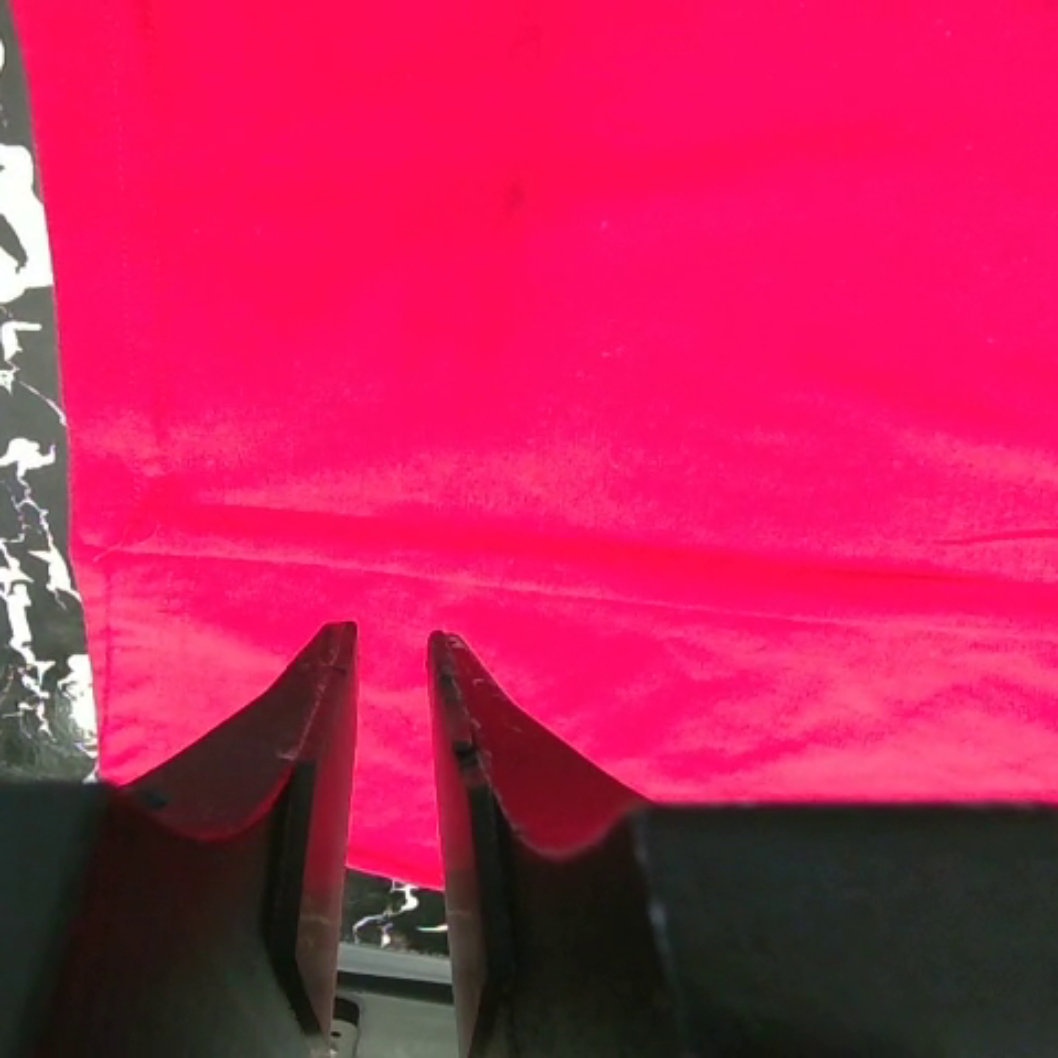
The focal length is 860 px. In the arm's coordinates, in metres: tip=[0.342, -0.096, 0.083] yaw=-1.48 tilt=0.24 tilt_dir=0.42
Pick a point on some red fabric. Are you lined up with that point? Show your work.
Red fabric: at (649, 347)
Going straight down, the gripper lands at: (419, 445)
Gap right in the picture ≈ 0.049 m
Gap up in the picture ≈ 0.028 m
Picture right, in the arm's axes = (cos(yaw), sin(yaw)) = (cos(-1.48), sin(-1.48)) = (0.091, -0.996)
Picture up, in the arm's axes = (-sin(yaw), cos(yaw)) = (0.996, 0.091)
Move = gap right · picture right + gap up · picture up = 0.049 · (0.091, -0.996) + 0.028 · (0.996, 0.091) = (0.032, -0.046) m
Target = tip + move = (0.342, -0.096) + (0.032, -0.046) = (0.374, -0.142) m
Distance to move = √(0.032² + (-0.046)²) = 0.056 m
Lined up (within 0.02 m)? 0.056 ≥ 0.02, so no
